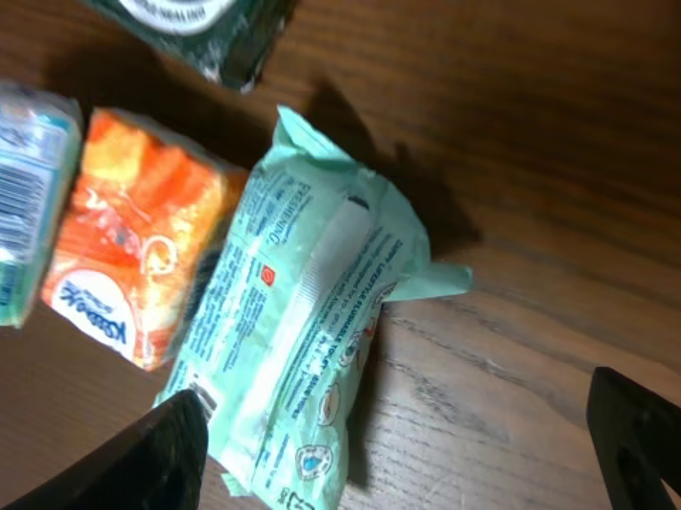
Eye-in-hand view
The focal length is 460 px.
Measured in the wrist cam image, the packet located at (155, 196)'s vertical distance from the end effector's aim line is 2.8 cm up.
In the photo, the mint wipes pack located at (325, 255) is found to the left of the gripper.
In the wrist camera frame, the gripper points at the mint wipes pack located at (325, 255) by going up.
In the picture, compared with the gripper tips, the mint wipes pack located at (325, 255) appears higher.
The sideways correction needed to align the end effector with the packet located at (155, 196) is 7.1 cm to the left.
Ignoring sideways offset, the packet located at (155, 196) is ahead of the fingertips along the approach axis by 6.4 cm.
